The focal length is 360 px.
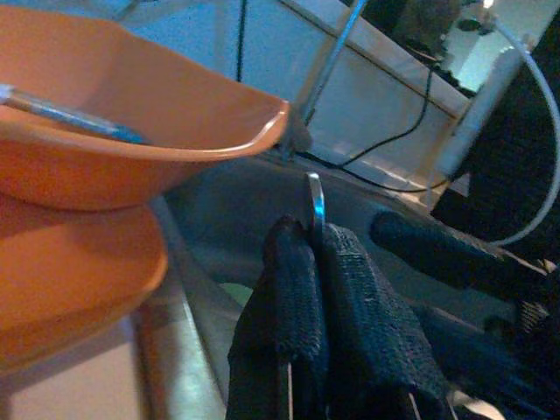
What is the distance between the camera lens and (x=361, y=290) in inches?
2.64

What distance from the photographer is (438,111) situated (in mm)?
732

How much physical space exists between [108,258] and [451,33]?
746 millimetres

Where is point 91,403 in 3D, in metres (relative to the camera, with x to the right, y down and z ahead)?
(-0.055, 0.056, 0.103)

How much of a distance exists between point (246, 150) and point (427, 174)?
771mm

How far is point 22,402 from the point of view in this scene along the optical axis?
9.7 centimetres

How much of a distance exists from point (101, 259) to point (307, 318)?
11.3cm

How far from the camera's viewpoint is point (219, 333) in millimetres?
151

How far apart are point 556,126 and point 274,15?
0.388 meters

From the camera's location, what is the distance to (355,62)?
0.585 metres

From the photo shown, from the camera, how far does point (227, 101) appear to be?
0.236 metres

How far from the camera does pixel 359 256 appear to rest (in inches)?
3.05

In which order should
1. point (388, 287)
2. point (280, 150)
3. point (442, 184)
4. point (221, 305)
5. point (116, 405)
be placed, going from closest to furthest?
point (388, 287)
point (116, 405)
point (221, 305)
point (280, 150)
point (442, 184)

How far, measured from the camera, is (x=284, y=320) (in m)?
0.061

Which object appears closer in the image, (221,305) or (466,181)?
(221,305)

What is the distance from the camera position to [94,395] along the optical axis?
0.106 meters

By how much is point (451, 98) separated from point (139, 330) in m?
0.748

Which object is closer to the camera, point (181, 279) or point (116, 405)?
point (116, 405)

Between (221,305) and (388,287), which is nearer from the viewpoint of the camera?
(388,287)

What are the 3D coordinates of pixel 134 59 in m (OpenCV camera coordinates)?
(-0.106, -0.111, 0.254)

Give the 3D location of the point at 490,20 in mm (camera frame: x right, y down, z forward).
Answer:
(218, -201, 362)

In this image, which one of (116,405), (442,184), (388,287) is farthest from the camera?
(442,184)

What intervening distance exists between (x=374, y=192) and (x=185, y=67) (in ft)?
1.584
